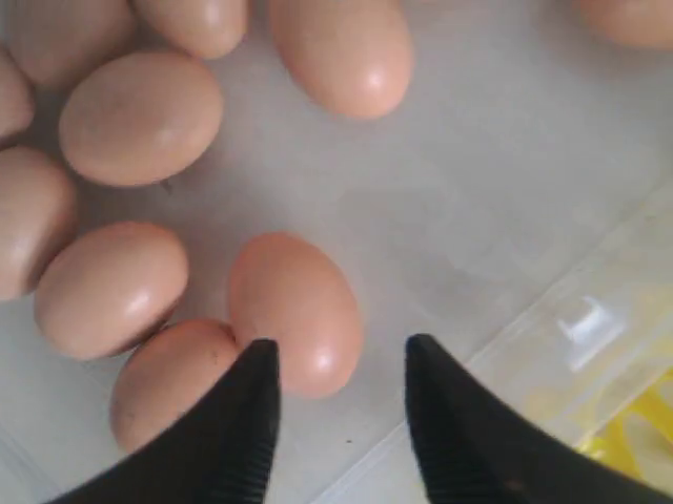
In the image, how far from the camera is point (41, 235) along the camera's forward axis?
177 millimetres

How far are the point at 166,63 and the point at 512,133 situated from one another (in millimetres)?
129

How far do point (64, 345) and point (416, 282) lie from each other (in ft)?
0.418

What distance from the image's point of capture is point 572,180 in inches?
7.93

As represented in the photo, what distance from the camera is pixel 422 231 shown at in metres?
0.207

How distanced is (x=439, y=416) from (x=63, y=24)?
0.165 meters

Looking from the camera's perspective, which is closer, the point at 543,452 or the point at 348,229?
the point at 543,452

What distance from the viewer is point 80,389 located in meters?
0.222

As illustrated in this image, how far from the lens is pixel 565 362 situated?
0.674 ft

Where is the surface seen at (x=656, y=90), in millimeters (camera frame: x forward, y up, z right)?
(198, 53, 122)

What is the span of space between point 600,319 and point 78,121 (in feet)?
0.660

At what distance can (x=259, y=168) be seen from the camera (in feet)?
0.694

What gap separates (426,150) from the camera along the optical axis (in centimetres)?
20.6

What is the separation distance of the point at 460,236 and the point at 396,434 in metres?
0.085

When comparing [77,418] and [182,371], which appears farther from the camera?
[77,418]

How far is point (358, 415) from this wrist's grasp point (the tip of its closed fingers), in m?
0.104

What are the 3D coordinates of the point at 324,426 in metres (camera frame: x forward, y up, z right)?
(0.217, -0.081, -0.004)

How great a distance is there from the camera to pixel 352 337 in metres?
0.172

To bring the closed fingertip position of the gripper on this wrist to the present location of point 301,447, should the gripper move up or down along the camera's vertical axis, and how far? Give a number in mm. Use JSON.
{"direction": "down", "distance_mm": 57}

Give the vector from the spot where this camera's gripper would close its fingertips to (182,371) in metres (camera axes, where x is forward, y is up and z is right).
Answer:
(0.043, -0.010, -0.049)

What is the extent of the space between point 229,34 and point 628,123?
0.152m

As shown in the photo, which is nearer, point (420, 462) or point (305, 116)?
point (420, 462)

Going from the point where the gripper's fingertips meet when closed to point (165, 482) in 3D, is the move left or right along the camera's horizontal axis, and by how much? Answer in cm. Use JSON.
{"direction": "left", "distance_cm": 2.3}

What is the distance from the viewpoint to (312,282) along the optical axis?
16.8 cm

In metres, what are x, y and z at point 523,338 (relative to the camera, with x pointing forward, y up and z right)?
(0.206, -0.042, 0.074)

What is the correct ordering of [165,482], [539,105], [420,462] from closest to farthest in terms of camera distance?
[165,482]
[420,462]
[539,105]

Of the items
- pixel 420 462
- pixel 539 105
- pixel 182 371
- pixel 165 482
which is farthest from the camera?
pixel 539 105
